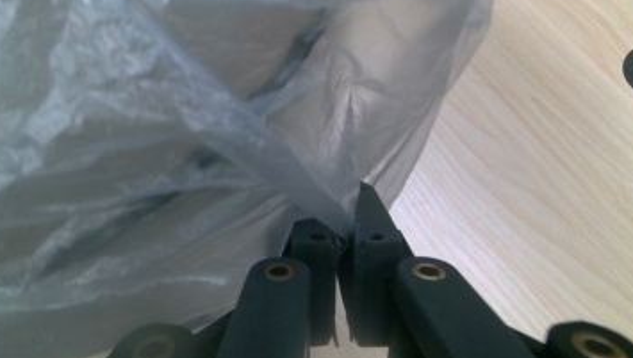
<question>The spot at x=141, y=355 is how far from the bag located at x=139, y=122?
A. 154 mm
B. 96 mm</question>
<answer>A. 154 mm</answer>
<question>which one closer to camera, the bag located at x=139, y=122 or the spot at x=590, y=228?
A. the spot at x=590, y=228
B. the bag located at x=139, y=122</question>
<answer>B. the bag located at x=139, y=122</answer>
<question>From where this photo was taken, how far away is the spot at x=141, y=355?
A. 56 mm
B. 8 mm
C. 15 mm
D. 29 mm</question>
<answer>A. 56 mm</answer>
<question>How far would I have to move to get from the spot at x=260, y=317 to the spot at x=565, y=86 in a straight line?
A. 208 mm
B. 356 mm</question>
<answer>B. 356 mm</answer>
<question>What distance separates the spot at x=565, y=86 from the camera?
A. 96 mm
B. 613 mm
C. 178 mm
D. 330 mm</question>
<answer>D. 330 mm</answer>
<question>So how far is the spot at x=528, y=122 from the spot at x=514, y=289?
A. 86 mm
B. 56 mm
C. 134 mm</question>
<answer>C. 134 mm</answer>
